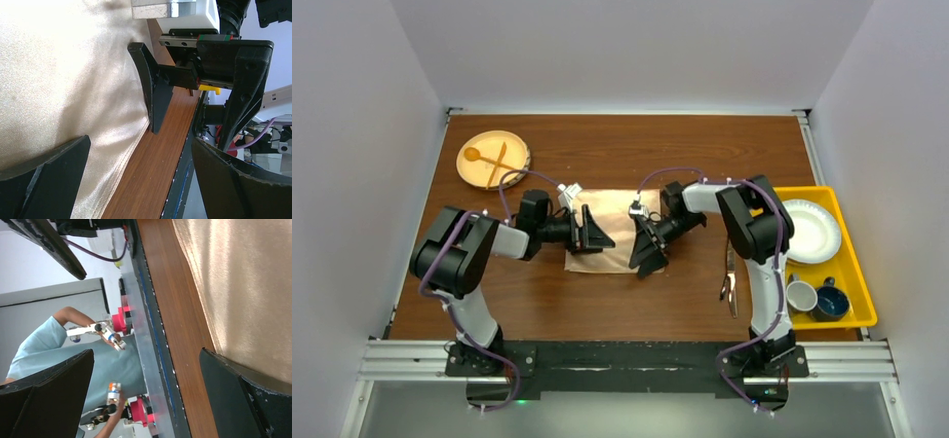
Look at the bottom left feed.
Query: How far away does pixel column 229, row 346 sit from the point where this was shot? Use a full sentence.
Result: The distance between the camera and pixel column 229, row 346 comes out to 4.8 in.
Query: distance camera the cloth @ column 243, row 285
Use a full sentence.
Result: Relative to the camera, the cloth @ column 243, row 285 sits at a depth of 3.8 in.
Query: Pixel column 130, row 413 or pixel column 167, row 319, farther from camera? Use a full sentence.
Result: Of pixel column 130, row 413 and pixel column 167, row 319, the one with the larger depth is pixel column 130, row 413.
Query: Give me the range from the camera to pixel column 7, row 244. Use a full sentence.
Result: The z-distance from the camera to pixel column 7, row 244 is 93.7 in.
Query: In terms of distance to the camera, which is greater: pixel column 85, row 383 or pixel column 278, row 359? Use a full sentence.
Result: Depth comparison of pixel column 85, row 383 and pixel column 278, row 359: the farther is pixel column 85, row 383.
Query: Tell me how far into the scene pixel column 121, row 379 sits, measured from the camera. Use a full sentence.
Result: The estimated depth of pixel column 121, row 379 from the camera is 40.0 in.
